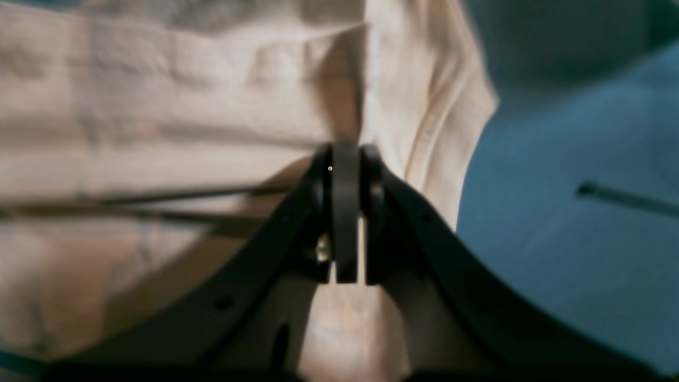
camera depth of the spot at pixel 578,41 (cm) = 13.9
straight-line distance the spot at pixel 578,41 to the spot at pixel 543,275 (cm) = 11.6
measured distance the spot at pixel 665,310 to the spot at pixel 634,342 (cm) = 2.4
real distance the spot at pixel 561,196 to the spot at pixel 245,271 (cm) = 15.8
